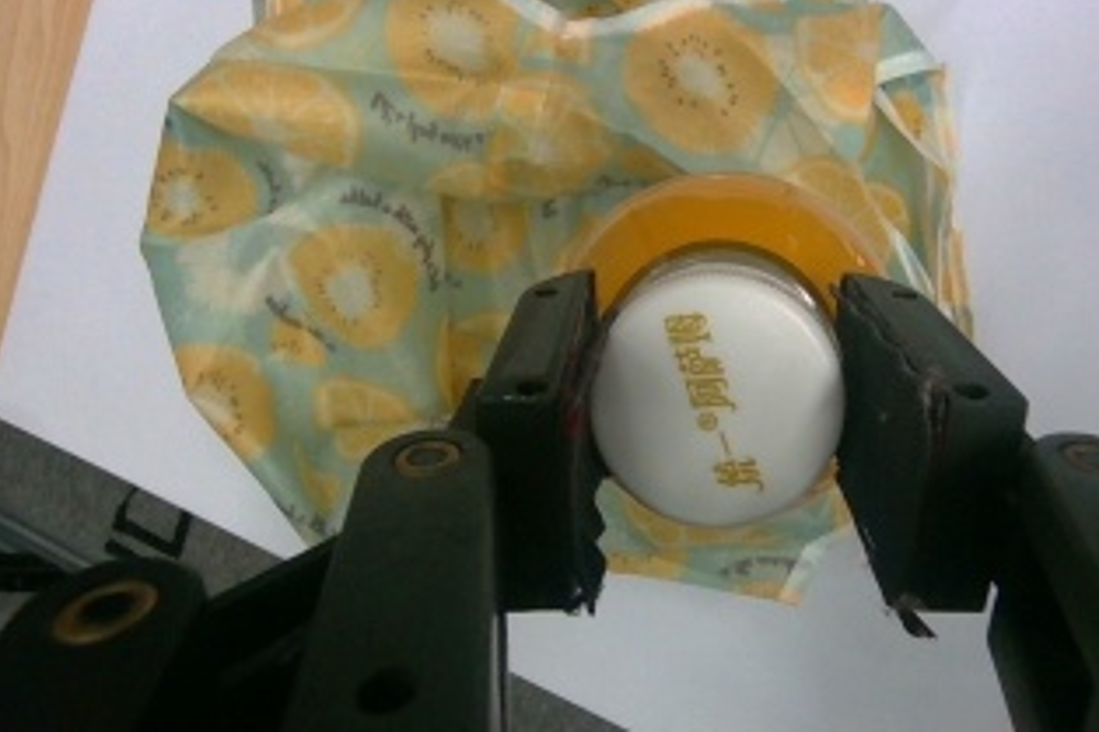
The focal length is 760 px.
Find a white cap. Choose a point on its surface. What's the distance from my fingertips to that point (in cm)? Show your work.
Where the fingertips would meet: at (712, 362), depth ≈ 11.4 cm
White cap: at (715, 394), depth ≈ 9.4 cm
Ahead = object depth - fingertip depth = 9.4 - 11.4 = -2.0 cm
Right of the fingertips ≈ -0.1 cm
Down from the fingertips ≈ 0.3 cm
Total distance = √(ahead² + right² + down²) = √((-2.0)² + (-0.1)² + 0.3²) = 2.0 cm
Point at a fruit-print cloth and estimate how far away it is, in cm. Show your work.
Pixel: (495, 68)
Edges: (155, 287), (912, 35)
Span in the image = √((912 - 155)² + (287 - 35)²) = 798 px
Actual span ≈ 27.0 cm
Depth = focal length · actual span / span in the image = 760 · 27.0 / 798 = 25.7 cm
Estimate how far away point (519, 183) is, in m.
0.255
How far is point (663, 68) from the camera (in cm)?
23.9
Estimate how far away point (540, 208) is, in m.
0.306
